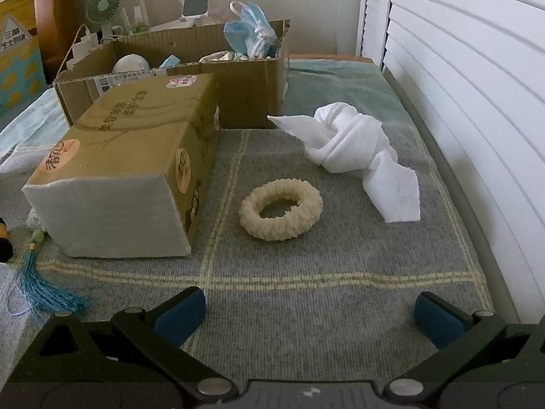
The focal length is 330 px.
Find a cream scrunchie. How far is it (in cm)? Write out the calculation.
Pixel: (301, 216)
Edges: (240, 219), (322, 199)
Span in pixels = sqrt((322 - 240)^2 + (219 - 199)^2) = 84 px
True span ≈ 4.7 cm
Depth = focal length * true span / span in pixels = 330 * 4.7 / 84 = 18.5 cm
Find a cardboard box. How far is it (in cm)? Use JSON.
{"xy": [122, 184], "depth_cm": 13.1}
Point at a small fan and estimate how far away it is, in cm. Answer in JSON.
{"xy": [103, 3], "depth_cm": 54.3}
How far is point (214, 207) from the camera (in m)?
0.198
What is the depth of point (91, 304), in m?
0.142
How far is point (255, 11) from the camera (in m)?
0.250
